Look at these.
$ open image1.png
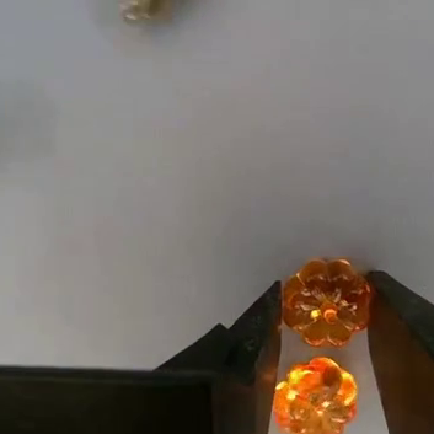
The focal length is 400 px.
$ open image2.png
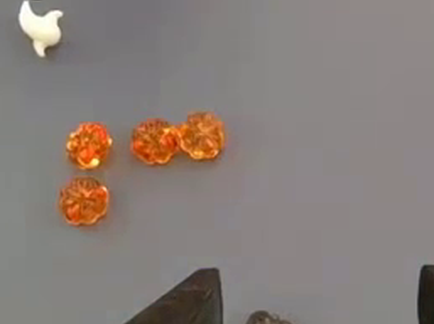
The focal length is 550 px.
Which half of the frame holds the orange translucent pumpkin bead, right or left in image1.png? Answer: Right.
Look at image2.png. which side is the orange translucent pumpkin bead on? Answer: Left.
